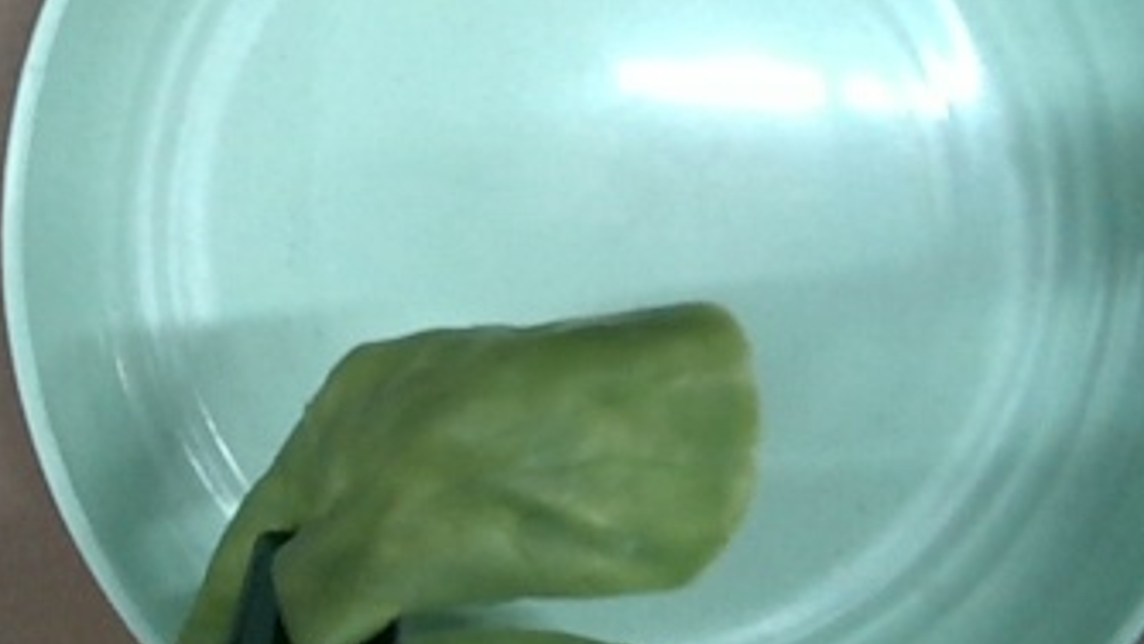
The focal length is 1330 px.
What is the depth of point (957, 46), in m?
0.225
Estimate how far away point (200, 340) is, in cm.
21.3
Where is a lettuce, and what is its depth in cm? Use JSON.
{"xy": [505, 464], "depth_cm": 13.7}
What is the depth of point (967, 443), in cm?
22.4
